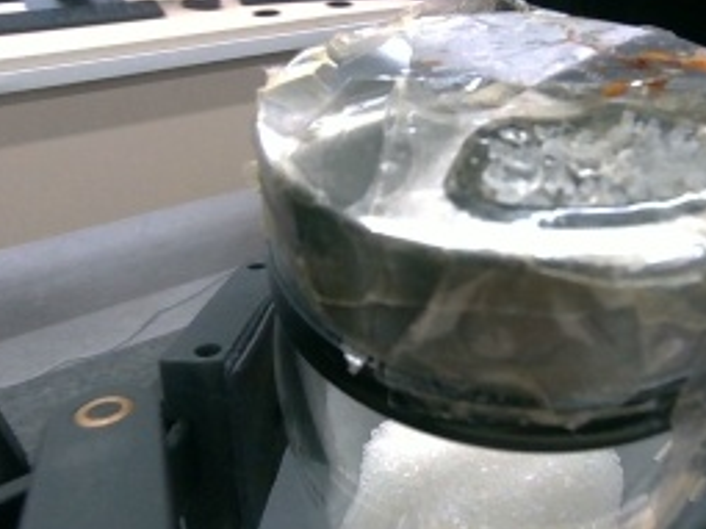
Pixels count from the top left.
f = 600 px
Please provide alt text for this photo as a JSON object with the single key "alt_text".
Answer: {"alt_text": "Close-up of a clear container with a tape-covered top and white granular contents, beside dark gripper parts."}
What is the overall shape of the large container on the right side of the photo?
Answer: The container is cylindrical.
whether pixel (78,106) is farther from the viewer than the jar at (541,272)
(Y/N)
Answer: Y
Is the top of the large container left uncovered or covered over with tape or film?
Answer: Covered over with tape or film.
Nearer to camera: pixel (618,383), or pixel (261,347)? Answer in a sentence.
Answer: Looking at pixel (618,383) and pixel (261,347), what sits nearer the lens is pixel (618,383).
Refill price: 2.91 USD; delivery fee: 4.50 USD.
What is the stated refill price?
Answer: The stated refill price is 2.91 USD.
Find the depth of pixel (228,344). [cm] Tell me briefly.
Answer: The depth at pixel (228,344) is 7.7 cm.
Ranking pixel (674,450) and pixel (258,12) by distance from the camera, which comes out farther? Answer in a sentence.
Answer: Of pixel (674,450) and pixel (258,12), the more remote from the camera is pixel (258,12).
